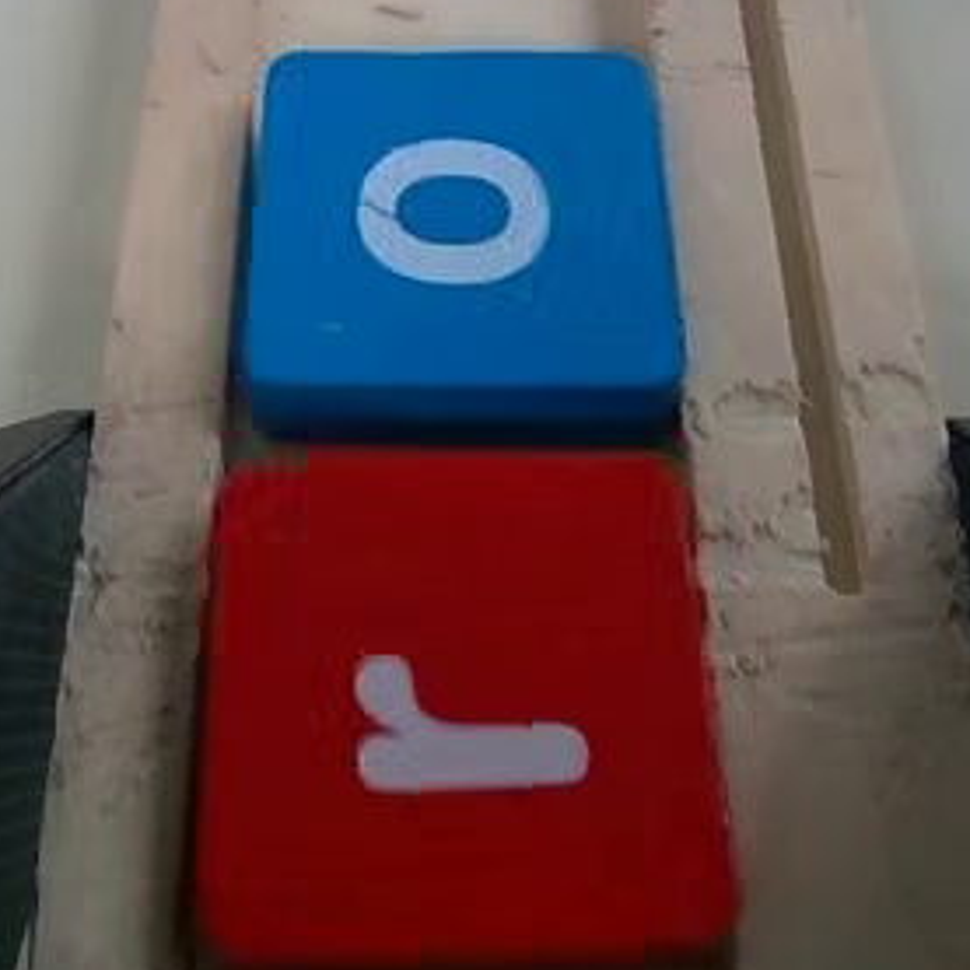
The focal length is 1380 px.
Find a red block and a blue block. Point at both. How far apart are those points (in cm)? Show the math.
Red block: at (463, 775), depth: about 8.3 cm
Blue block: at (463, 267), depth: about 10.1 cm
Offset in the image plane: about 3.2 cm
Depth offset = 10.1 - 8.3 = 1.8 cm
Distance = sqrt(offset in the image plane^2 + depth offset^2) = sqrt(3.2^2 + 1.8^2) = 3.7 cm
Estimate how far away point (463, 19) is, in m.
0.127
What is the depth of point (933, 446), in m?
0.098
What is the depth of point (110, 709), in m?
0.089
